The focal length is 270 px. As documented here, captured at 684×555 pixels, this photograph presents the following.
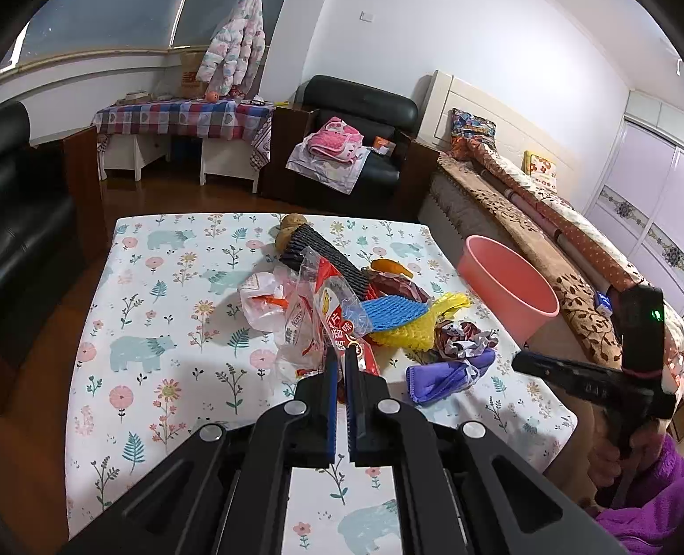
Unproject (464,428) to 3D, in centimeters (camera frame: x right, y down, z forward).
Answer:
(3.3, 4.0, 5.9)

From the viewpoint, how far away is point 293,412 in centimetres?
6.9

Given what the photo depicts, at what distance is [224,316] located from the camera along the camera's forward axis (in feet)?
0.79

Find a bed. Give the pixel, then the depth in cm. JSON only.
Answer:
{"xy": [566, 252], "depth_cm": 74.1}

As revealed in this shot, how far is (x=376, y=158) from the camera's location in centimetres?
141.6

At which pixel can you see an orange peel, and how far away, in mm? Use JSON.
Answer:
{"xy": [389, 266], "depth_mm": 331}

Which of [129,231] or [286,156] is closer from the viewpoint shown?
[129,231]

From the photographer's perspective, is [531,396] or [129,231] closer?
[531,396]

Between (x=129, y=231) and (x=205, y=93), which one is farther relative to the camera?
(x=205, y=93)

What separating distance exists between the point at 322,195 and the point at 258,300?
4.317ft

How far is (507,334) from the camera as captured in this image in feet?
1.04

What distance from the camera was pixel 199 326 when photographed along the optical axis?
221 millimetres

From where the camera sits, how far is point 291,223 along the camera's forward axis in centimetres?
35.0

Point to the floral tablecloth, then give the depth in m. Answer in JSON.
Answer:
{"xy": [168, 296], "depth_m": 0.234}

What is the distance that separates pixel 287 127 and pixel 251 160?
0.872 ft

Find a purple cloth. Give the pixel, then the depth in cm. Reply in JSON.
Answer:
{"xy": [446, 376], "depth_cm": 22.1}

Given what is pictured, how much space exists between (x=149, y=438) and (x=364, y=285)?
25.1 centimetres

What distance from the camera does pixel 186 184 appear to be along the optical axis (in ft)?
4.72

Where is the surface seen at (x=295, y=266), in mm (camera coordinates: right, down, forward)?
(-45, -11, 261)

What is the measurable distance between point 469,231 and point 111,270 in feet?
3.71

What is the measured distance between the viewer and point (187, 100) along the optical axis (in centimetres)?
120.7

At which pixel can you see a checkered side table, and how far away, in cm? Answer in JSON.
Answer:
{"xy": [185, 115], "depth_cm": 112.3}
